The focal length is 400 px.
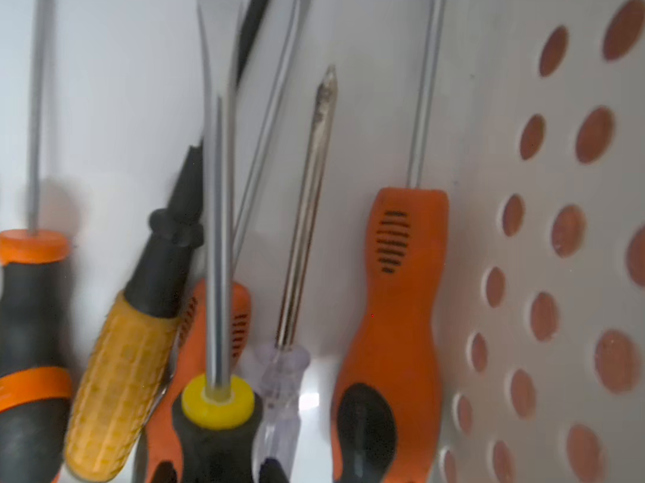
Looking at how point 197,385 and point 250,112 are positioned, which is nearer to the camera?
point 197,385

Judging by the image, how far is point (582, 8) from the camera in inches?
3.45

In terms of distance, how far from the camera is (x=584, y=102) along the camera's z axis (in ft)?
0.280

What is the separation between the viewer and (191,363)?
10.3 centimetres

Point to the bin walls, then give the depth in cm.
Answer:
[597,277], 8.2 cm

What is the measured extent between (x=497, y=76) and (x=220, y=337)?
0.090 metres

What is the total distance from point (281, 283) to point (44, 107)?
84 millimetres

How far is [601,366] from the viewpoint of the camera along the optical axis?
3.16 inches

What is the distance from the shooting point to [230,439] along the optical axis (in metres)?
0.070

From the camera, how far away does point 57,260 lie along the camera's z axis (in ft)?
0.330

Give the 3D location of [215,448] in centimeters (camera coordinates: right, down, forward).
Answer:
(-1.9, 3.5, 6.8)

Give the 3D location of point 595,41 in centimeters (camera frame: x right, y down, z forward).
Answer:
(4.5, -3.2, 8.4)

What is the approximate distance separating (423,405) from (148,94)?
0.104 m

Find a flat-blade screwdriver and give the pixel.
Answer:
[218, 154]

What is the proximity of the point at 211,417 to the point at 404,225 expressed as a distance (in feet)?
0.210

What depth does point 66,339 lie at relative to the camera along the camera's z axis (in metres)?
0.115

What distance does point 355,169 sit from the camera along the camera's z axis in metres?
0.115
